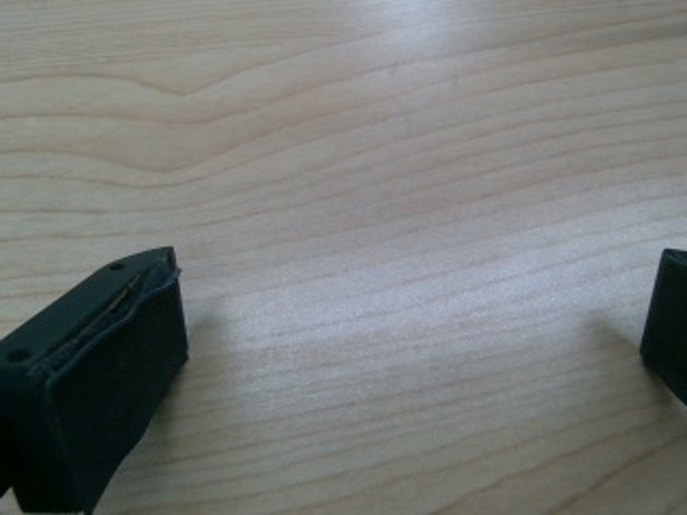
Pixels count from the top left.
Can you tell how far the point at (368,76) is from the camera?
12.9 centimeters
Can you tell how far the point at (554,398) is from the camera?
9.3 centimeters
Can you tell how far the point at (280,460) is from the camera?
9.1 centimeters
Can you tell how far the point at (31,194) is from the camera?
11.7 centimeters
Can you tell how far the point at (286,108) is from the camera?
12.5 centimeters
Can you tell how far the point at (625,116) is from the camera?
12.1 centimeters
